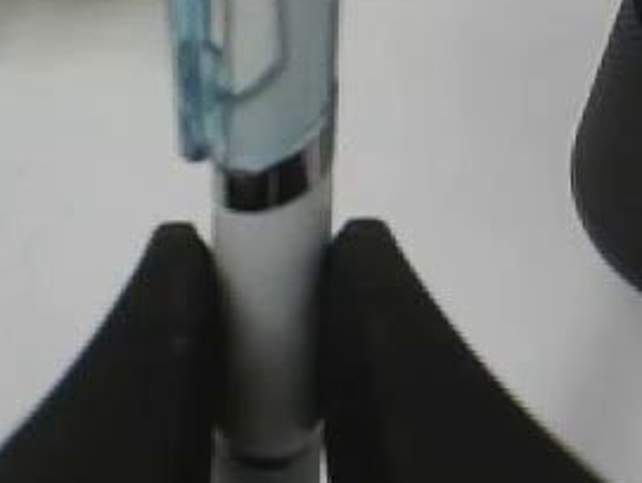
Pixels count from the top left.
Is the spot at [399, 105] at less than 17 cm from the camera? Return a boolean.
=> False
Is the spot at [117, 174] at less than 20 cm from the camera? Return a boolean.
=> False
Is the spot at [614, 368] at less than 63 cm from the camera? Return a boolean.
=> True
